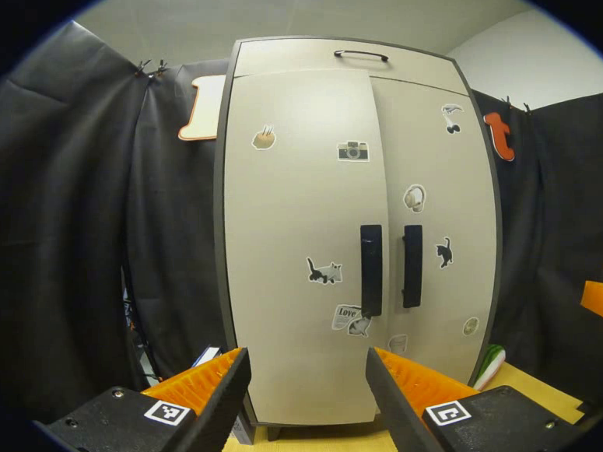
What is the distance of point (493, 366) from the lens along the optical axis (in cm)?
47.2

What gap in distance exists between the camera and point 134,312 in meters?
0.62

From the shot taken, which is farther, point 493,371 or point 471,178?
point 493,371

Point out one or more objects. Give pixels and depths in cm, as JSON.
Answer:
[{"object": "pale cabinet", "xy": [311, 310], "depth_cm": 33.3}]

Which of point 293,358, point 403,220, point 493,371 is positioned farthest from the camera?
point 493,371

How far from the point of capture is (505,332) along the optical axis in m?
0.73

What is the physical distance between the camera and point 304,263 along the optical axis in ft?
1.11

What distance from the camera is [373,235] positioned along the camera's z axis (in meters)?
0.33

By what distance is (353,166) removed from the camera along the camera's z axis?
34.3 centimetres

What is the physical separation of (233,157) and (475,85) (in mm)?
1251

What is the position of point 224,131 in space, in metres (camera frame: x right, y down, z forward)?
(-0.124, -0.175, 0.362)

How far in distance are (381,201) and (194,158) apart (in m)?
0.59

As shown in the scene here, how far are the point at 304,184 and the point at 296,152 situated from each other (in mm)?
56

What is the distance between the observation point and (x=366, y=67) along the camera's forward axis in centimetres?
39.7

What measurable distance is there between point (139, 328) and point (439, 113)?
3.377ft

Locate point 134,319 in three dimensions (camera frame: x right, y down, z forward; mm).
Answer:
(-539, 325, 613)

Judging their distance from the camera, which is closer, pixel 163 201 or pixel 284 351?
pixel 284 351

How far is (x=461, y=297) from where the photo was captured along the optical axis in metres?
0.36
